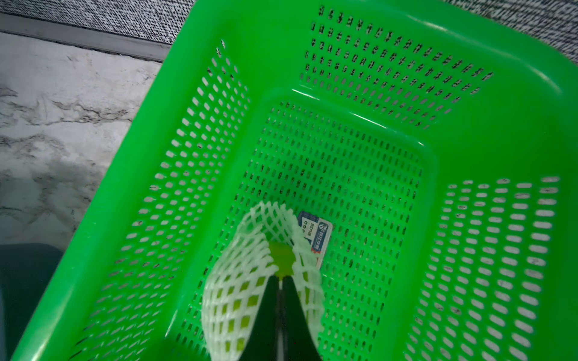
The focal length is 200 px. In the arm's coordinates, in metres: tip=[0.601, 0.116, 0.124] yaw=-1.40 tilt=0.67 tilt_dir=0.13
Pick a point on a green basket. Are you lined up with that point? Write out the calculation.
Green basket: at (388, 115)
Going straight down, the gripper lands at: (279, 256)
Error right in the image ≈ 0.101 m
Error up in the image ≈ 0.122 m
Image right, in the arm's axes = (cos(yaw), sin(yaw)) = (cos(-1.40), sin(-1.40)) = (0.170, -0.985)
Image up, in the arm's axes = (-sin(yaw), cos(yaw)) = (0.985, 0.170)
Move = error right · image right + error up · image up = 0.101 · (0.170, -0.985) + 0.122 · (0.985, 0.170) = (0.137, -0.079) m
Target = tip + move = (0.601, 0.116) + (0.137, -0.079) = (0.738, 0.037) m
Distance to move = √(0.137² + (-0.079)²) = 0.158 m
Lined up (within 0.02 m)? 0.158 ≥ 0.02, so no
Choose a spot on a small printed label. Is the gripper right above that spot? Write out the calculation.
Small printed label: at (316, 227)
Going straight down, the gripper lands at: (279, 256)
Error right in the image ≈ 0.035 m
Error up in the image ≈ 0.024 m
Image right, in the arm's axes = (cos(yaw), sin(yaw)) = (cos(-1.40), sin(-1.40)) = (0.170, -0.985)
Image up, in the arm's axes = (-sin(yaw), cos(yaw)) = (0.985, 0.170)
Move = error right · image right + error up · image up = 0.035 · (0.170, -0.985) + 0.024 · (0.985, 0.170) = (0.030, -0.030) m
Target = tip + move = (0.601, 0.116) + (0.030, -0.030) = (0.631, 0.086) m
Distance to move = √(0.030² + (-0.030)²) = 0.042 m
Lined up (within 0.02 m)? 0.042 ≥ 0.02, so no
